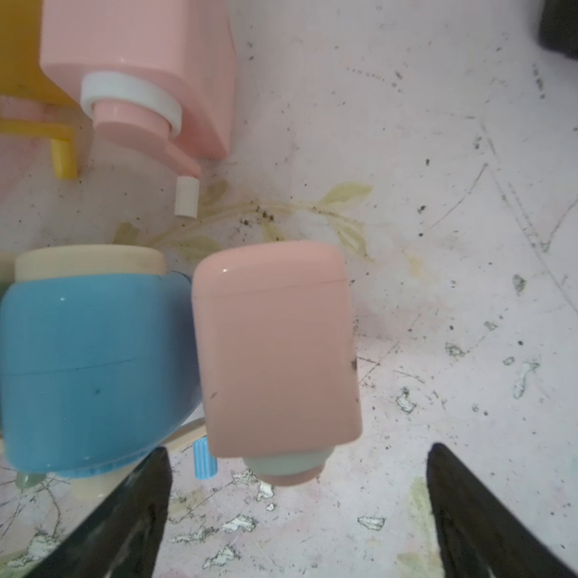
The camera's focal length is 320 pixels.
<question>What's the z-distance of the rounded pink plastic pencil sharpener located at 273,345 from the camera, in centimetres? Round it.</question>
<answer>I'd estimate 10 cm.</answer>
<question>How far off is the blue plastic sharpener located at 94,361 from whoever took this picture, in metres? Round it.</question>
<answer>Depth: 0.10 m.</answer>
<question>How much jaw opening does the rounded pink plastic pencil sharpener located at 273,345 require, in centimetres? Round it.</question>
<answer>I'd estimate 5 cm.</answer>
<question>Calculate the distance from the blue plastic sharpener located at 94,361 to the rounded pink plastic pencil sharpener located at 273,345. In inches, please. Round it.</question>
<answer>The distance is about 2 in.</answer>
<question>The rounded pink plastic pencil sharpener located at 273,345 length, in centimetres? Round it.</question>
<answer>close to 7 cm</answer>
